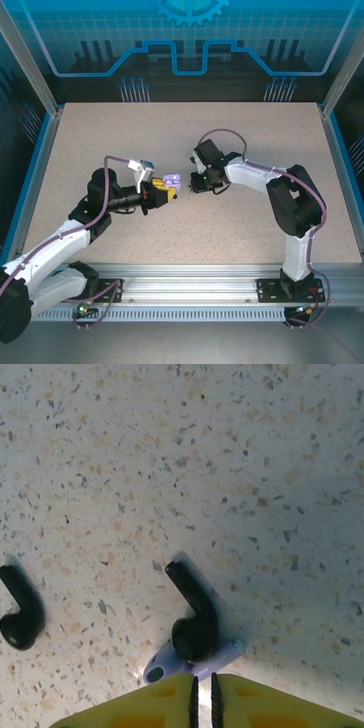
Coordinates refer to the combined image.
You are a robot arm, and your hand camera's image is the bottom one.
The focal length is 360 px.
Question: Identify the one closer to the camera: point 32,539 or point 239,517.
Answer: Point 239,517.

Question: I'm checking: the black earbud located at 194,614 further than 52 millimeters from the camera? Return a boolean.
Answer: True

Question: What's the distance from my viewpoint to the lavender earbud located at 166,662 in mm?
Answer: 110 millimeters.

